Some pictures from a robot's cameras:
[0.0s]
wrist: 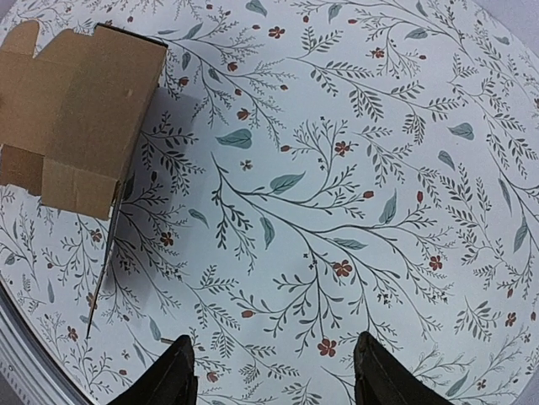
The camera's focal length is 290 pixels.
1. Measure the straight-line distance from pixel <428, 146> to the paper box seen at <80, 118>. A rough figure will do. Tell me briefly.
About 11 in.
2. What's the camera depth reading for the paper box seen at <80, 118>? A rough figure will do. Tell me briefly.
Roughly 6 in.
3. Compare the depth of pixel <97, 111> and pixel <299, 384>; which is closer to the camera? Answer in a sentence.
The closer one is pixel <97, 111>.
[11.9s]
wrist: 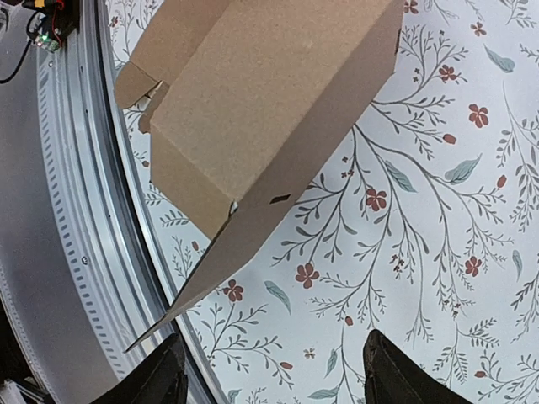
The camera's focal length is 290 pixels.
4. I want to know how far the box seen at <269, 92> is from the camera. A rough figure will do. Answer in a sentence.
The camera is 4 in from the box seen at <269, 92>.
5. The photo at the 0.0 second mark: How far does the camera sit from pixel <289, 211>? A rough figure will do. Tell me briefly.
Somewhere near 10 in.
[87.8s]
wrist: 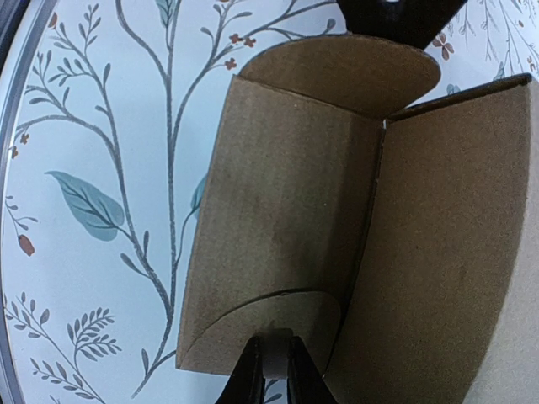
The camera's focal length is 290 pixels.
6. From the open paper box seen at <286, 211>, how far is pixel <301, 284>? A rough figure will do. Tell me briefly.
1 in
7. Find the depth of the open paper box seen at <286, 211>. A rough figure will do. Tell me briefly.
Looks like 4 in.
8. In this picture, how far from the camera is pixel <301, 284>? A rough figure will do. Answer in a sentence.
I'd estimate 4 in.
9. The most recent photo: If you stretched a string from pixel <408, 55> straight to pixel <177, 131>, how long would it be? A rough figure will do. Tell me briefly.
3 in
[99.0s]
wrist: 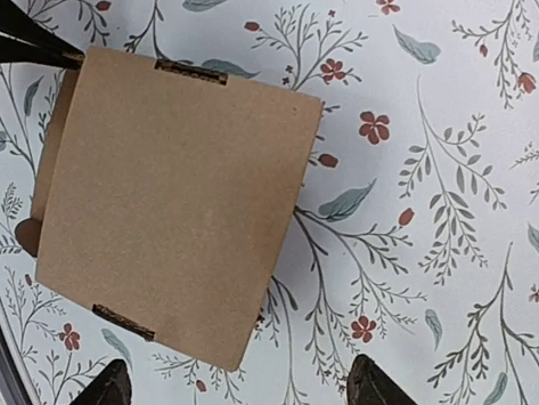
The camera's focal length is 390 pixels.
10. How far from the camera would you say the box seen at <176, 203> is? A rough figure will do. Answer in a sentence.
Its depth is about 6 in.
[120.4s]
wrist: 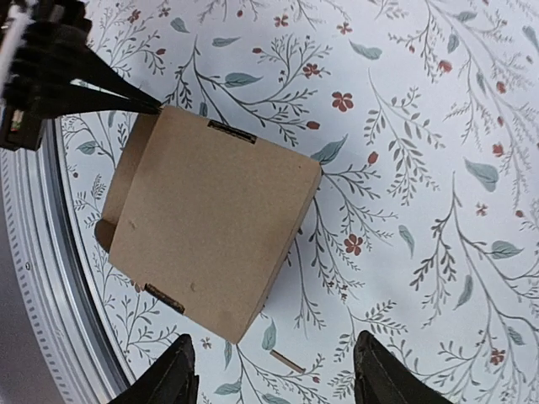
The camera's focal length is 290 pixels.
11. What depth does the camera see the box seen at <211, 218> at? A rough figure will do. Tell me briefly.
Roughly 6 in from the viewpoint.
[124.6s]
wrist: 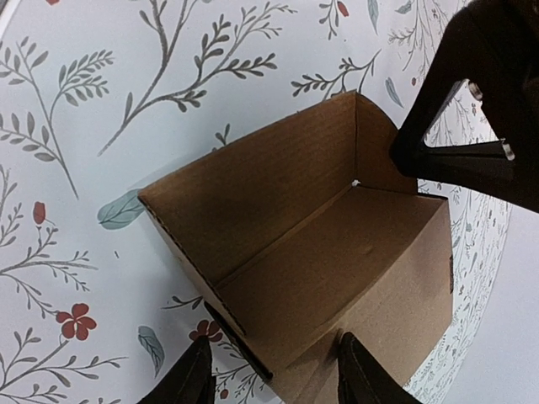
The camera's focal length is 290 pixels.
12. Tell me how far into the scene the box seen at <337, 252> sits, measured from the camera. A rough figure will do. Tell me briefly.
About 5 in from the camera.
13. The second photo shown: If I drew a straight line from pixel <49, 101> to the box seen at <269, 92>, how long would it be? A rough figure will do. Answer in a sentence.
The distance is about 15 in.
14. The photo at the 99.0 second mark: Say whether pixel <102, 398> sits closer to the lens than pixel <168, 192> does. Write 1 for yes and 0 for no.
1
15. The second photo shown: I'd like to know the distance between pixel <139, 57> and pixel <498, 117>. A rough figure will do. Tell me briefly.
12 in or so.
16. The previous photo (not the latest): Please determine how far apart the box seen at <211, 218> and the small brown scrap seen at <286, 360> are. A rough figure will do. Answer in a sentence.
That's roughly 5 in.
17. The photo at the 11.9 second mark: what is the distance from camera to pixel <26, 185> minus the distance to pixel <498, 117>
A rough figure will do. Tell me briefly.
Looks like 7 in.
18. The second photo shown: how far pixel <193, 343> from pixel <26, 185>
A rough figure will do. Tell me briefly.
14 in
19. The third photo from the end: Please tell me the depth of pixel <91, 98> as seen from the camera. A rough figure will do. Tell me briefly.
Around 6 in.
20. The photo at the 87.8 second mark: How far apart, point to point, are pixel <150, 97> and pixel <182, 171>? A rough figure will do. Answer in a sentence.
They're about 1 in apart.
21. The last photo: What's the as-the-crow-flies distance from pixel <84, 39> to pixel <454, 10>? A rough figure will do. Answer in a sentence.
That's roughly 14 in.
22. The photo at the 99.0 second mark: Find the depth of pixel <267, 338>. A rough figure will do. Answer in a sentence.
Its depth is about 8 in.
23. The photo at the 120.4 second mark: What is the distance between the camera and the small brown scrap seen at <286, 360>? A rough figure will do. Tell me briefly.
Close to 8 in.
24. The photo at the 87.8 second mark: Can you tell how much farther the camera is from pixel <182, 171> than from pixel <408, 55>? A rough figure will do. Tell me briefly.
1 in, approximately.
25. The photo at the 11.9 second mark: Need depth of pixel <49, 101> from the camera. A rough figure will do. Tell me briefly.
Depth: 12 in.
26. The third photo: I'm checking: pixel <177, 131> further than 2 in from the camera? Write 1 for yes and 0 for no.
1
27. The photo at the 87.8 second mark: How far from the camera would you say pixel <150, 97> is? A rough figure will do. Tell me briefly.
Approximately 3 in.
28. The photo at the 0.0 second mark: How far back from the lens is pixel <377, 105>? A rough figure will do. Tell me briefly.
10 in or so.
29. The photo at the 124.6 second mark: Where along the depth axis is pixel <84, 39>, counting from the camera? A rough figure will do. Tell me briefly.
Roughly 3 in from the viewpoint.
